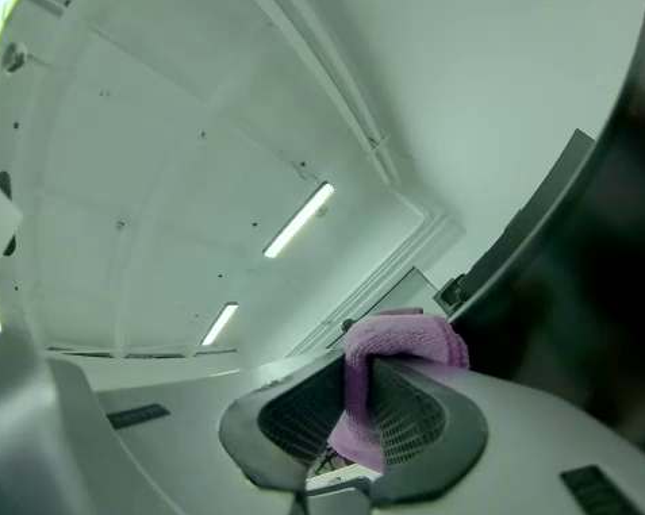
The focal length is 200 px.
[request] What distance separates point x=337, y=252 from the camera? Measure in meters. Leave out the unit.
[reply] 3.85
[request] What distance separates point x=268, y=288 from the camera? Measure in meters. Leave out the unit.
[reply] 4.23
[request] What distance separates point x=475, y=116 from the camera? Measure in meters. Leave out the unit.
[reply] 1.00
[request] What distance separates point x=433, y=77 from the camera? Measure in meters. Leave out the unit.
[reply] 1.01
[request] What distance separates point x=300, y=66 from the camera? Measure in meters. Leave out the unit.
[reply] 1.63
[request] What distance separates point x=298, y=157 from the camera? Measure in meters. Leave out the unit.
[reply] 2.50
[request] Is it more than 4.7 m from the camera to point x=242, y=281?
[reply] Nope.
